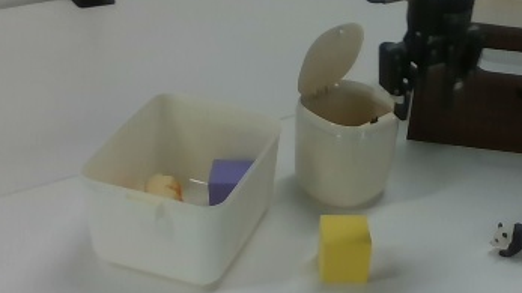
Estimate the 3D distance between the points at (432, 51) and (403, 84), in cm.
5.3
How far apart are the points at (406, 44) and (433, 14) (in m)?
0.05
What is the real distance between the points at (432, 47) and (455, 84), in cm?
8.3
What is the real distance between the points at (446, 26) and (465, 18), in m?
0.03
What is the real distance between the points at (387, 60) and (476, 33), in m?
0.12
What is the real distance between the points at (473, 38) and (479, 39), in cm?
0.8
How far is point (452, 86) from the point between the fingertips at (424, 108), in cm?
4.3
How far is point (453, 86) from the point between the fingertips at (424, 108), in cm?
4.4
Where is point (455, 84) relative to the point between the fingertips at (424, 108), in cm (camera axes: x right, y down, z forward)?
3.5, -2.8, -1.1
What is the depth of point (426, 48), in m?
1.05
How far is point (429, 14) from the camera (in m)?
1.01
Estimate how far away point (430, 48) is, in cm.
104.6
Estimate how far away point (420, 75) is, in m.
1.06
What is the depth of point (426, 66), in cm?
105.8
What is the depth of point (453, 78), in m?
1.11
